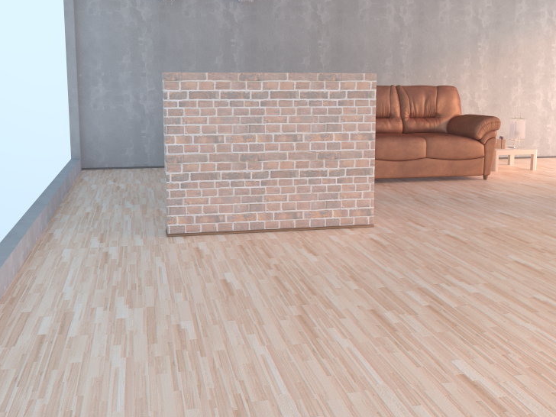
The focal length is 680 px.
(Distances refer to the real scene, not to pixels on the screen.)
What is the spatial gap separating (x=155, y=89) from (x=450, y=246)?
468 centimetres

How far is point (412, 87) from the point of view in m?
7.47

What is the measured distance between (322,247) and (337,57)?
454 cm

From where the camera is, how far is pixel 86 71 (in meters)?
7.61

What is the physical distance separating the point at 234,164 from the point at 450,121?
3.79 meters

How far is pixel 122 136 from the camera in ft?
25.6

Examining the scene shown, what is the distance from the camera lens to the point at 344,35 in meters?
8.12

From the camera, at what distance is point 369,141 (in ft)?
15.1

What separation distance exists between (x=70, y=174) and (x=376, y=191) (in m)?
2.93

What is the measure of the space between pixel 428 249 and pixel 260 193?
1.17 metres

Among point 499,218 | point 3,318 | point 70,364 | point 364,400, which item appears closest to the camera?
point 364,400

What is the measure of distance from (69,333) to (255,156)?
2.02 meters

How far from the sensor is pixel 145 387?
7.44 ft

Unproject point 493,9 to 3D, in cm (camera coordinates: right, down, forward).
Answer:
(273, -252, 844)

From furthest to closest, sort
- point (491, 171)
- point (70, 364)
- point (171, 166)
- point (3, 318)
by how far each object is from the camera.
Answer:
1. point (491, 171)
2. point (171, 166)
3. point (3, 318)
4. point (70, 364)

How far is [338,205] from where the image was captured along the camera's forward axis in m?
4.63

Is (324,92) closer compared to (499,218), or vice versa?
(324,92)

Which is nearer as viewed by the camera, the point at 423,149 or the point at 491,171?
the point at 423,149

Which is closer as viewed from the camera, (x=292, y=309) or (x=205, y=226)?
(x=292, y=309)

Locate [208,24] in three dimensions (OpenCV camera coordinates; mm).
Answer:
(-807, -2131, 7775)

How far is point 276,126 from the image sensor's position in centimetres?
444

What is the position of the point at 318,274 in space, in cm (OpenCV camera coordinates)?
(21, 35, 356)

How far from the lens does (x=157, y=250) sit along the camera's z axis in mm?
4071
